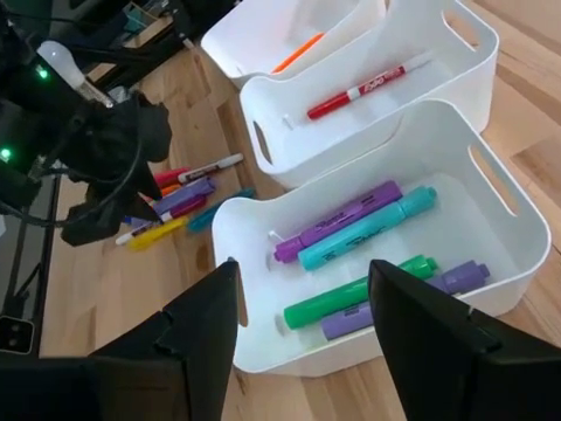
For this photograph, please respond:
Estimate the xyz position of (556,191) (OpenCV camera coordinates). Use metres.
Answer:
(0.197, -0.014, 0.273)

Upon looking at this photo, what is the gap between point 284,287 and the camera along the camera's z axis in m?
0.33

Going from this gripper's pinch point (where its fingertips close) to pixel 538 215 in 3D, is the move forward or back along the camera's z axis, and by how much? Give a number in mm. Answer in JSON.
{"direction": "forward", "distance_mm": 86}

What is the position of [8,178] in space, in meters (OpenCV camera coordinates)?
(-0.188, -0.022, 0.256)

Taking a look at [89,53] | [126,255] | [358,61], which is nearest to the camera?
[358,61]

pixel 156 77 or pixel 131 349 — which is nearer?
pixel 131 349

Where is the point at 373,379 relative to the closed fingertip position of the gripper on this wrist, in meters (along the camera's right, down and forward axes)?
(0.057, 0.101, 0.158)

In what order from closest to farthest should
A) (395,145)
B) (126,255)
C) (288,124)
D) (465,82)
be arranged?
(465,82), (395,145), (288,124), (126,255)

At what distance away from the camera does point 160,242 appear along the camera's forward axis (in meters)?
0.44

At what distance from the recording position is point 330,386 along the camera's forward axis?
279 mm

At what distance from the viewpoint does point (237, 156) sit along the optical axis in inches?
17.29

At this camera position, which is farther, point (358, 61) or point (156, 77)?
point (156, 77)

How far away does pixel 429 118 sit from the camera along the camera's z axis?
26.9 centimetres

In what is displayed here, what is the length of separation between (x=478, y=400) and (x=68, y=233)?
353 mm

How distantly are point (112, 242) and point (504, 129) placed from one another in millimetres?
448

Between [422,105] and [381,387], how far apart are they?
0.20 meters

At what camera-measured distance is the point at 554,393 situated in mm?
46

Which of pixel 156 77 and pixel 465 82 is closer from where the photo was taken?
pixel 465 82

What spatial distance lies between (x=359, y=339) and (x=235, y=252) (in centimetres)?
12.7

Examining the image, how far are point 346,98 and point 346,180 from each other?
0.428 feet

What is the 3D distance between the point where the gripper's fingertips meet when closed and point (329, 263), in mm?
217

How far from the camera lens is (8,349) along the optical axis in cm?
41.9

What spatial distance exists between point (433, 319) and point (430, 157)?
0.830 feet

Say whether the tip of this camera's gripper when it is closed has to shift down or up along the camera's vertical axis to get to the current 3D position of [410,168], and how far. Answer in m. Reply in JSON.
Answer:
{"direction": "up", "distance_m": 0.052}

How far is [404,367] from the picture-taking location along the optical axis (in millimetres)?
84

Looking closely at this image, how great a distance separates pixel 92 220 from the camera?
1.079ft

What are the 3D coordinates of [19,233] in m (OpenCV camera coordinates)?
(-1.597, 0.139, 2.267)
